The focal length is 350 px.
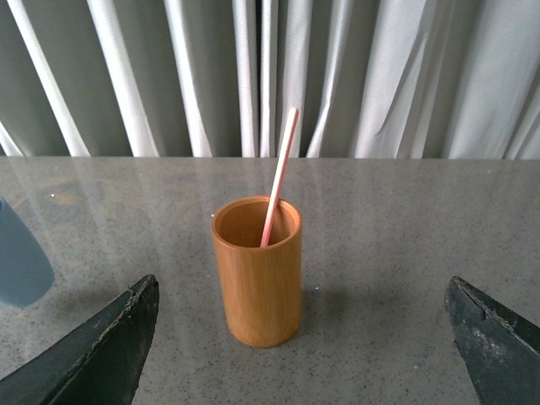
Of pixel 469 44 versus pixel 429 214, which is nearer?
pixel 429 214

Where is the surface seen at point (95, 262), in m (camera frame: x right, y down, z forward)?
(-0.230, 0.079, 0.456)

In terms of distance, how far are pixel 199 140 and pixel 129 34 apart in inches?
8.55

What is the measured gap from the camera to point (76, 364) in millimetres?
64

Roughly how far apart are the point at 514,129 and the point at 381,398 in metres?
0.577

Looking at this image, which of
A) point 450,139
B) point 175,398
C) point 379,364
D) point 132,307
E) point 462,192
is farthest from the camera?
point 450,139

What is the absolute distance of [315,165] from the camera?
67.0cm

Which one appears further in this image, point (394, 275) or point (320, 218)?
point (320, 218)

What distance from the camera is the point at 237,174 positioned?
64.9 centimetres

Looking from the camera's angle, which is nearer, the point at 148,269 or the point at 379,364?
the point at 379,364

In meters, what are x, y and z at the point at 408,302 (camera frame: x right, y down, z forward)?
(0.156, 0.113, 0.386)

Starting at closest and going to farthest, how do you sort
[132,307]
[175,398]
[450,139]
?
[132,307]
[175,398]
[450,139]

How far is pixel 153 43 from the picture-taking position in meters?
0.626

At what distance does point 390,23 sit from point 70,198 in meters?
0.602

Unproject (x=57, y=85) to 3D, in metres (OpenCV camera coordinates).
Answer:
(-0.393, -0.216, 0.642)

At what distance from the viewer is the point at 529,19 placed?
519 mm

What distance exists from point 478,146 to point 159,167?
617 mm

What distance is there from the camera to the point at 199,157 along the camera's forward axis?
71.3 cm

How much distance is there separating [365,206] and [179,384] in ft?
1.209

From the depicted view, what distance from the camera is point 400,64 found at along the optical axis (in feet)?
1.860

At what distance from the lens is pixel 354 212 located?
53.6cm

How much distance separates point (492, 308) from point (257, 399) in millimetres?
271

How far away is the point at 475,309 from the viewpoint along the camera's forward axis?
0.279ft
